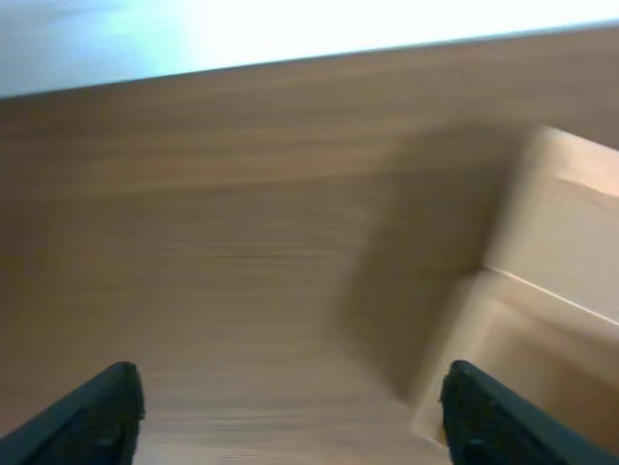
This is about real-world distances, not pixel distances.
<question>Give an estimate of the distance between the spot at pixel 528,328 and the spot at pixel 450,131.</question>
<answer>About 8.4in.</answer>
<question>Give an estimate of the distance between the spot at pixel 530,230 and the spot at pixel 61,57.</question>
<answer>About 22.1in.</answer>
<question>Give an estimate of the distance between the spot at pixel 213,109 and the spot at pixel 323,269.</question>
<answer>About 9.3in.</answer>
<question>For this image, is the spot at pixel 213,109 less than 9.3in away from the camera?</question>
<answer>no</answer>
